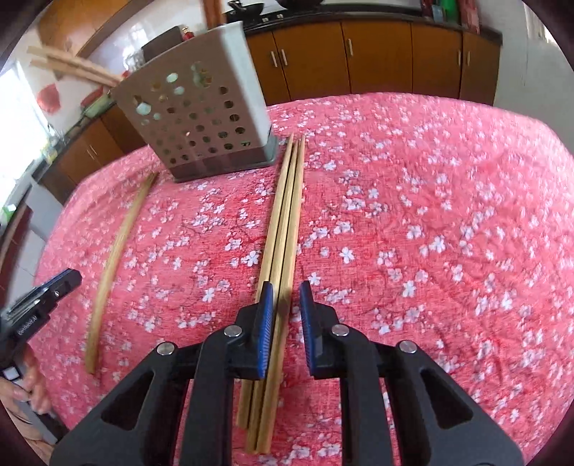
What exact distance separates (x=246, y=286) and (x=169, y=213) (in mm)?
129

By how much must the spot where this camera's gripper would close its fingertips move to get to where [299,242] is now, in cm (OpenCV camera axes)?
(0.8, -3.0, 2.6)

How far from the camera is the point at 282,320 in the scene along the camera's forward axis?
0.126 meters

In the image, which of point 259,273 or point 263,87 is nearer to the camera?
point 259,273

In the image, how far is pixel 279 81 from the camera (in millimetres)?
1108

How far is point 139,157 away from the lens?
0.336 meters

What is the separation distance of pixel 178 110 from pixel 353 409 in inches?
8.99

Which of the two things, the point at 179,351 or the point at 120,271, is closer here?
the point at 179,351

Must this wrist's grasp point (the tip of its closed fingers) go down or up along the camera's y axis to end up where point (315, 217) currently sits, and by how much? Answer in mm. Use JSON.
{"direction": "up", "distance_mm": 49}

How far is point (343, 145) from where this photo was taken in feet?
0.685

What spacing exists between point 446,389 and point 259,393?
0.327ft

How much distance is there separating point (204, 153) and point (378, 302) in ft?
0.675

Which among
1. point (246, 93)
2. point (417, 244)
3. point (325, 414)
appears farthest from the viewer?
point (246, 93)

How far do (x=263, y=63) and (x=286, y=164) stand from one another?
4.045 ft

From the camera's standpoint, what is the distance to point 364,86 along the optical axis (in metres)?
1.081

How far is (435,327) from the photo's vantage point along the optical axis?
0.100 m

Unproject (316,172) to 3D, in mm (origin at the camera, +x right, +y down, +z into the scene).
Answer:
(27, -54, 192)

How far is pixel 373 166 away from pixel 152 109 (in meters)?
0.213

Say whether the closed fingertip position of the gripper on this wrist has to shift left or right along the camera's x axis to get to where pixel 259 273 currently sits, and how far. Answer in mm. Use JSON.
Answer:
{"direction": "left", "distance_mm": 19}

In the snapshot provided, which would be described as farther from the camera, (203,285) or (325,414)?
(203,285)

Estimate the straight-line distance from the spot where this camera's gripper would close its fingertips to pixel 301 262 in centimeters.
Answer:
2.6

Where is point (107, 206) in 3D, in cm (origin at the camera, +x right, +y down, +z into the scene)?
(-29.4, -4.4, 27.4)

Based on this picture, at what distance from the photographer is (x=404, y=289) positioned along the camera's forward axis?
0.390ft

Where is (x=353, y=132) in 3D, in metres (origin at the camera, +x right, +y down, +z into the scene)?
(0.074, -0.112, 0.220)

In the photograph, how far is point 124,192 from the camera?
27.6 centimetres

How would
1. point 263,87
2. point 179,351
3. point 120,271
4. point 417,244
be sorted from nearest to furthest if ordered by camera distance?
point 179,351
point 417,244
point 120,271
point 263,87

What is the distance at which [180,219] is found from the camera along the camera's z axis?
0.655ft
